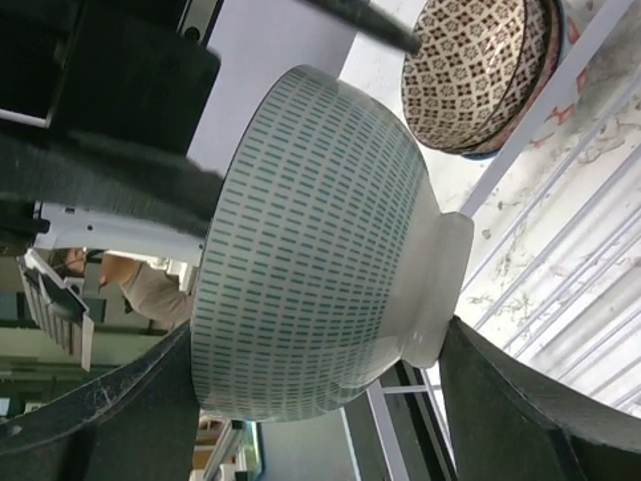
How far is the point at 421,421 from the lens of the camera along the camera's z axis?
461mm

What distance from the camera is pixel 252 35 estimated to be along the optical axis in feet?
2.497

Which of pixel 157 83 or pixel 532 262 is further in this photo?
pixel 532 262

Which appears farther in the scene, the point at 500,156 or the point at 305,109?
the point at 500,156

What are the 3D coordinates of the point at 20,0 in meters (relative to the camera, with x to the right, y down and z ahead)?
(-0.082, -0.065, 0.144)

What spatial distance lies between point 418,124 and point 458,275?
0.237 metres

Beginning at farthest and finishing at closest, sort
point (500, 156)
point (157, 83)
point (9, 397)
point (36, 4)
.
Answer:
point (9, 397)
point (500, 156)
point (157, 83)
point (36, 4)

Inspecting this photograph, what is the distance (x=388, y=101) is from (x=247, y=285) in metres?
0.522

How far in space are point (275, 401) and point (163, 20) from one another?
12.8 cm

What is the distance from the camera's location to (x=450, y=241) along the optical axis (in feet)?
0.452

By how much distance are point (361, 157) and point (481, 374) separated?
0.186 ft

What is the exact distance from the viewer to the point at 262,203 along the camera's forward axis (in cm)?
11.6

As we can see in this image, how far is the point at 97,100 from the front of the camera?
0.546 feet

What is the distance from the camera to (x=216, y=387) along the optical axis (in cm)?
12.6

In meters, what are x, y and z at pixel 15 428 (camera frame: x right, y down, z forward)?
(-0.045, 0.028, 0.076)

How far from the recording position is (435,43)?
34.4 cm

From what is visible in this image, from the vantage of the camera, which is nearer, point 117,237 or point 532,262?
point 532,262

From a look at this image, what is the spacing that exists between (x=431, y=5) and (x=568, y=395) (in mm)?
325

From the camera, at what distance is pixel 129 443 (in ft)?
0.279

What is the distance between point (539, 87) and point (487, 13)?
53mm

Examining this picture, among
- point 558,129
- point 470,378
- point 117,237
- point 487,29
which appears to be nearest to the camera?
point 470,378

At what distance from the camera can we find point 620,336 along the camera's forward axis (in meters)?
0.293

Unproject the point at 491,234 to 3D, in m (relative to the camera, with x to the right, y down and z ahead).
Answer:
(0.136, -0.005, 0.409)
